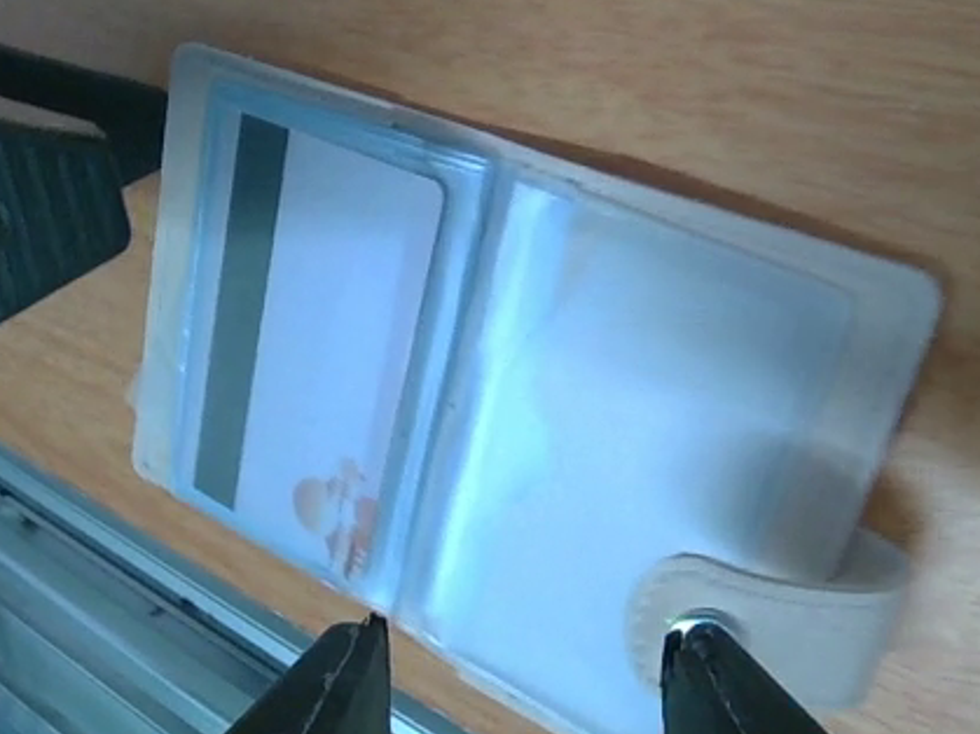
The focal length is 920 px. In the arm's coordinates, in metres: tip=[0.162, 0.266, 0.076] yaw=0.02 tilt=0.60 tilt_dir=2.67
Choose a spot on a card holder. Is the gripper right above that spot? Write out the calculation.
Card holder: pixel (543, 400)
Where the gripper would land: (731, 494)
Offset right in the image ~ -0.035 m
Offset up in the image ~ 0.012 m
Image right, in the arm's axes = (cos(yaw), sin(yaw)) = (cos(0.02), sin(0.02)) = (1.000, 0.020)
Image up, in the arm's axes = (-sin(yaw), cos(yaw)) = (-0.020, 1.000)
Move = offset right * image right + offset up * image up = -0.035 * (1.000, 0.020) + 0.012 * (-0.020, 1.000) = (-0.035, 0.011) m
New position = tip + move = (0.162, 0.266) + (-0.035, 0.011) = (0.127, 0.277) m
Distance to move = sqrt((-0.035)**2 + 0.011**2) = 0.037 m
Lined up (within 0.02 m)? 0.037 >= 0.02, so no
